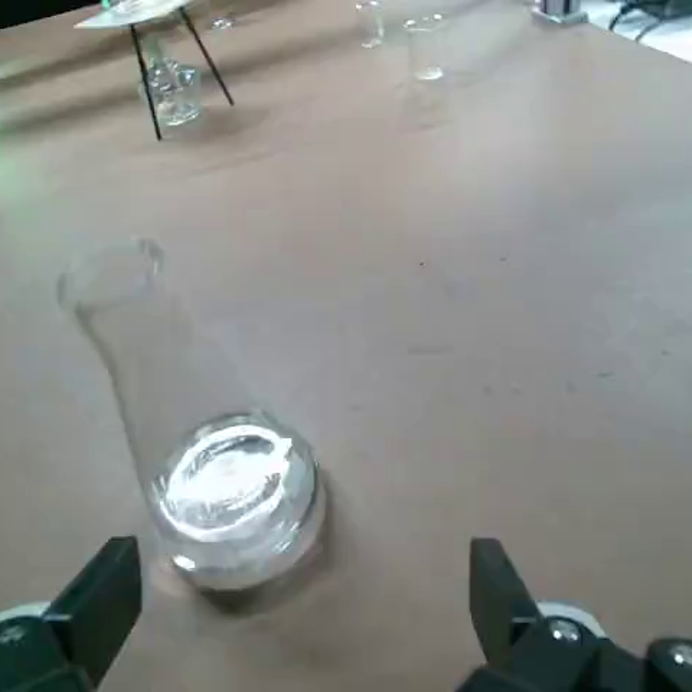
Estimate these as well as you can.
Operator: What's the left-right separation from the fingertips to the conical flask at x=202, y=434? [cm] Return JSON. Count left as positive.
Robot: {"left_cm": 6.1}
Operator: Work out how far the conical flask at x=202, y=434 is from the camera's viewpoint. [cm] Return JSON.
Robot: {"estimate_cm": 28.1}
